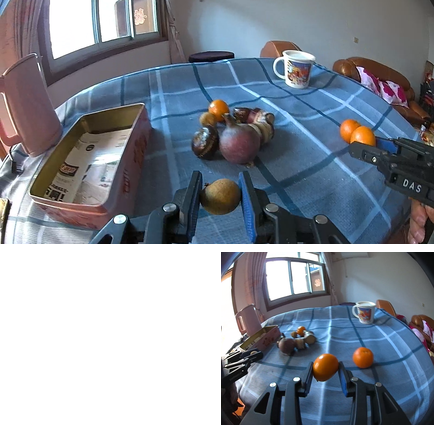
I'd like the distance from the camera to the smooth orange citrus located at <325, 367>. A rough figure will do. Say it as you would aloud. Ten centimetres.
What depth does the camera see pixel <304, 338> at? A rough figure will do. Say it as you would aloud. Twenty-three centimetres.
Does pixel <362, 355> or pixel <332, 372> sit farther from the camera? Pixel <362, 355>.
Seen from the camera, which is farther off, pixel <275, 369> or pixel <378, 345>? Pixel <378, 345>.
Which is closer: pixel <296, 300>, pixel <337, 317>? Pixel <337, 317>.
